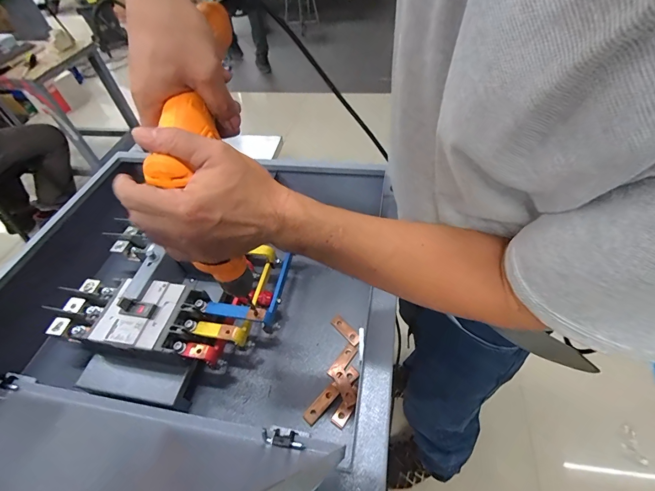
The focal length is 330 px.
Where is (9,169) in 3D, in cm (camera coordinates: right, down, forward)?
(-133.4, -32.0, 136.5)

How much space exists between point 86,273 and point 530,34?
784 millimetres

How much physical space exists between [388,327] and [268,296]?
0.752 feet

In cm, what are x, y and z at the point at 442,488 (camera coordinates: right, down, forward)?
(39.5, 83.9, 112.0)

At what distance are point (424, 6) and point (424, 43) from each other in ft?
0.072

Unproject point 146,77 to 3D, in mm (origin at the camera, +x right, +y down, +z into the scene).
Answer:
(-139, -129, 250)

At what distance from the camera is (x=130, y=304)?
47.9 cm

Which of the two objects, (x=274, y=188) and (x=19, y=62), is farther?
(x=19, y=62)

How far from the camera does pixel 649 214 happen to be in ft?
0.478

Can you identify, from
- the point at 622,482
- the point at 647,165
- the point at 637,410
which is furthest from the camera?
the point at 637,410

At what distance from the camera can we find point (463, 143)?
0.663 ft

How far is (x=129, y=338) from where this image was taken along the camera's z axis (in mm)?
453

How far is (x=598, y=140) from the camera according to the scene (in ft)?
0.463

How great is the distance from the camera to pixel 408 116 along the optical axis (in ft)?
0.927

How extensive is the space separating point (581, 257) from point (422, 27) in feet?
0.602

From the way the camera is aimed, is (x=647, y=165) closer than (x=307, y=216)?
Yes

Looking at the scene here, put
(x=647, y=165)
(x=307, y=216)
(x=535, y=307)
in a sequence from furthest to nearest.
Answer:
(x=307, y=216)
(x=535, y=307)
(x=647, y=165)

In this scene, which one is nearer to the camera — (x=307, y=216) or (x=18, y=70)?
(x=307, y=216)

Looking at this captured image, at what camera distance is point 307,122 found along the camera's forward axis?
2238 mm

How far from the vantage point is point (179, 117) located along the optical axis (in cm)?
26.4

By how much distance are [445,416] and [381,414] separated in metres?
0.289

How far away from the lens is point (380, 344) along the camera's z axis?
0.386 meters

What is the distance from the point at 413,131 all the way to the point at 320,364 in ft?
1.257
